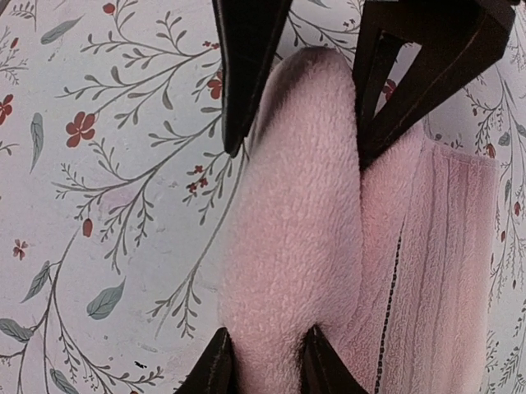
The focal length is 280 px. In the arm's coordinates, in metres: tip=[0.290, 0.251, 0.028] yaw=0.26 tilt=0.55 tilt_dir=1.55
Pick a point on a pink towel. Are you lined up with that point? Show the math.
Pink towel: at (315, 254)
Going straight down, the gripper lands at: (267, 338)
Offset right in the image ≈ 0.011 m
Offset up in the image ≈ 0.034 m
Image right, in the arm's axes = (cos(yaw), sin(yaw)) = (cos(0.26), sin(0.26)) = (0.966, 0.257)
Image up, in the arm's axes = (-sin(yaw), cos(yaw)) = (-0.257, 0.966)
Move = offset right × image right + offset up × image up = 0.011 × (0.966, 0.257) + 0.034 × (-0.257, 0.966) = (0.002, 0.036) m
Goal = tip + move = (0.290, 0.251) + (0.002, 0.036) = (0.292, 0.287) m
Length of the move = √(0.002² + 0.036²) = 0.036 m
Lined up (within 0.02 m)? 0.036 ≥ 0.02, so no
